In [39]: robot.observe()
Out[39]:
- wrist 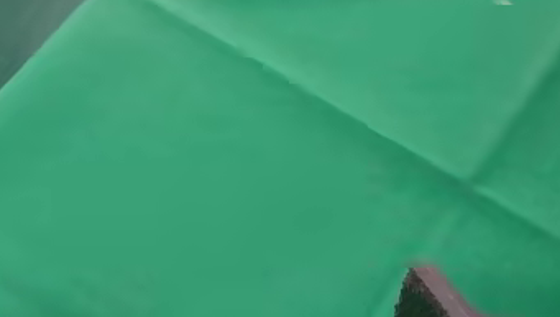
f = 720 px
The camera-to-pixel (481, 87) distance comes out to 591mm.
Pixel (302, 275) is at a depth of 503mm.
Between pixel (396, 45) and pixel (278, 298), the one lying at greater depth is pixel (396, 45).
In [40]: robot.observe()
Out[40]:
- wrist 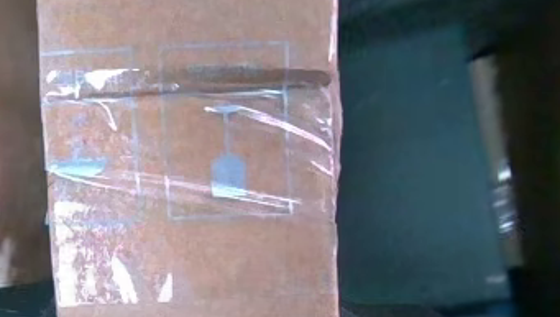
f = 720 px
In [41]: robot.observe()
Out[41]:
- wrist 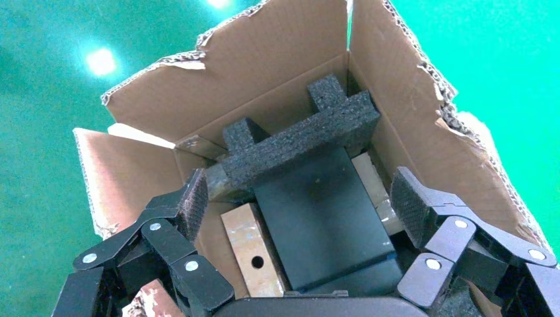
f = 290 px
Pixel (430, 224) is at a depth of 119mm.
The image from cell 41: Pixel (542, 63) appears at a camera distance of 367mm.
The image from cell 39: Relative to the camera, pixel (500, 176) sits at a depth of 560mm.
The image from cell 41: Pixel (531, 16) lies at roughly 372mm from the camera.
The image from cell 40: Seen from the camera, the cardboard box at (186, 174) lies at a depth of 137mm.
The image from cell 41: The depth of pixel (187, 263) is 89mm.
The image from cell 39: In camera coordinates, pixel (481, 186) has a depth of 555mm.
